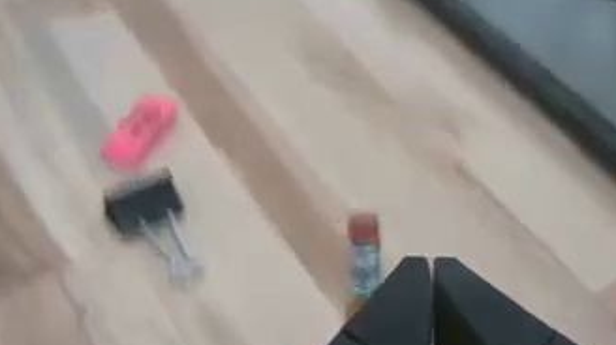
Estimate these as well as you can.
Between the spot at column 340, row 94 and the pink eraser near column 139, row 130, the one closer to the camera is the pink eraser near column 139, row 130.
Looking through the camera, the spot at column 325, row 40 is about 44 centimeters away.
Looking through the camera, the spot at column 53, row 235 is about 29 centimeters away.
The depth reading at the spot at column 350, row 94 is 40 centimeters.
